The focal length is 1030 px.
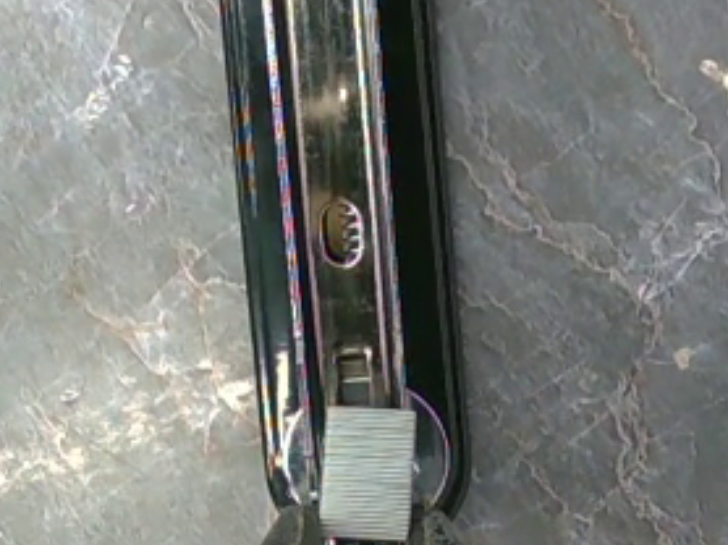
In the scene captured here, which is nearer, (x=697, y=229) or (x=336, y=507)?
(x=336, y=507)

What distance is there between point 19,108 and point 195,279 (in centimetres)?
4.0

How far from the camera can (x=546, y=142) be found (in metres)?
0.18

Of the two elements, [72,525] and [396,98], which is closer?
[396,98]

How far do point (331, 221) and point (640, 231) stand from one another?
0.187 ft

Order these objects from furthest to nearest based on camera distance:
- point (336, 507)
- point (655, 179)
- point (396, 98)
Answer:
point (655, 179) → point (396, 98) → point (336, 507)

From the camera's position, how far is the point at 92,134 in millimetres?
177

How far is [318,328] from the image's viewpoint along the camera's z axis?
0.16 meters

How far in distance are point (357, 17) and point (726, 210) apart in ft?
0.24

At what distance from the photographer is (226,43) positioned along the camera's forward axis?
0.554 feet

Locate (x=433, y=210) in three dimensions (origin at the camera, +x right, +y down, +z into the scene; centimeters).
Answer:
(1.1, -0.9, 16.0)

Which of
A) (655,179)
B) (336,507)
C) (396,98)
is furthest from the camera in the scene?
(655,179)

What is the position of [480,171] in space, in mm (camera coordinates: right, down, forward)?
(20, -17, 177)

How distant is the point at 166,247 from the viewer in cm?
17.9

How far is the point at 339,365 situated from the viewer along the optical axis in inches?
6.16

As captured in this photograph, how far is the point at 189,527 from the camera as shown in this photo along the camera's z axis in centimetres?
18.6

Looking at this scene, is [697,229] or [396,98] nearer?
[396,98]

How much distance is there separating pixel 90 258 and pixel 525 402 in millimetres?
80

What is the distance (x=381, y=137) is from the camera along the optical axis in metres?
0.15

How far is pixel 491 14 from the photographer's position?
17.3cm

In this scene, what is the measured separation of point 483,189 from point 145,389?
0.226ft

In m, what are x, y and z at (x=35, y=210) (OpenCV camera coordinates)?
(-0.056, -0.010, 0.179)

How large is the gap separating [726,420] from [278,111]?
0.316ft
